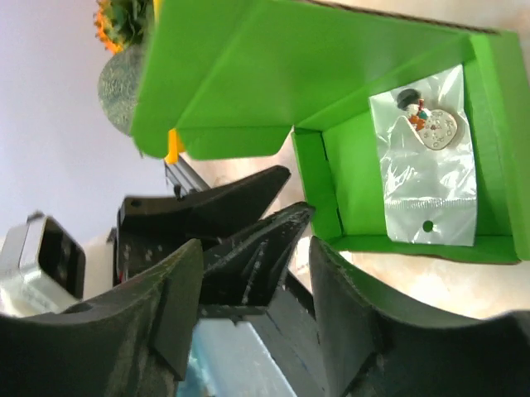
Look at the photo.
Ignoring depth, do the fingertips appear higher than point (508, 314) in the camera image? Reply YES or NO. YES
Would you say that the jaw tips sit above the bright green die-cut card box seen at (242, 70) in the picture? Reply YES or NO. NO
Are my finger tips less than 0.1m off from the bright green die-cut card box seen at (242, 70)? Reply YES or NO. YES
